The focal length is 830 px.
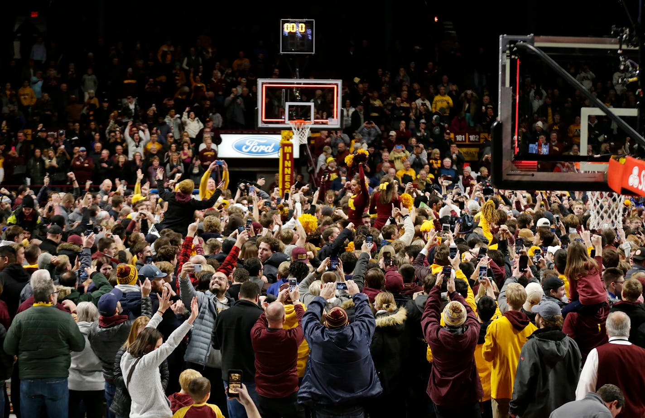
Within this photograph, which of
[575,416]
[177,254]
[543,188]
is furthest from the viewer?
[177,254]

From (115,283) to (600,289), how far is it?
5.13 m

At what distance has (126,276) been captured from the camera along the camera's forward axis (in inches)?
333

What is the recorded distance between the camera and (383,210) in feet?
43.1

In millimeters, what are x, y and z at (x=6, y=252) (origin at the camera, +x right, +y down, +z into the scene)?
(-3674, 510, 9680)

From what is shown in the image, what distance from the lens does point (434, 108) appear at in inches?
1001

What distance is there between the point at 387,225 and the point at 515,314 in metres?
4.22

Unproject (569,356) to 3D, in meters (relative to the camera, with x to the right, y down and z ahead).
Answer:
(2.11, 1.26, 7.13)

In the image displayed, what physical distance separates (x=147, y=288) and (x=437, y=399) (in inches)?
112

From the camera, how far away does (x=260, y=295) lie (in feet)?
28.2

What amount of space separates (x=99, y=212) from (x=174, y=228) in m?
1.87

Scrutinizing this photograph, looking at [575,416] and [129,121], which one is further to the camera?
[129,121]

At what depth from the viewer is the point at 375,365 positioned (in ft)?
25.6

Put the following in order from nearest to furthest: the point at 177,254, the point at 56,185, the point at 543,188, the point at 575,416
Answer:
the point at 575,416
the point at 543,188
the point at 177,254
the point at 56,185

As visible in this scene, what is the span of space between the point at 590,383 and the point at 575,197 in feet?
36.6

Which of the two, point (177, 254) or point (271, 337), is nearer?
point (271, 337)

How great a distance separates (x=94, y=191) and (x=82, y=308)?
12.6m

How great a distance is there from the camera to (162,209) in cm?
1504

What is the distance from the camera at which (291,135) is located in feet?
66.8

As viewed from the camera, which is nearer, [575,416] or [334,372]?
[575,416]

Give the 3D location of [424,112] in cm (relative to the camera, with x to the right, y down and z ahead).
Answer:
(302, -286, 2461)

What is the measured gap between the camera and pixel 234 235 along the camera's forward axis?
1048cm

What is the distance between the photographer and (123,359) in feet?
23.2
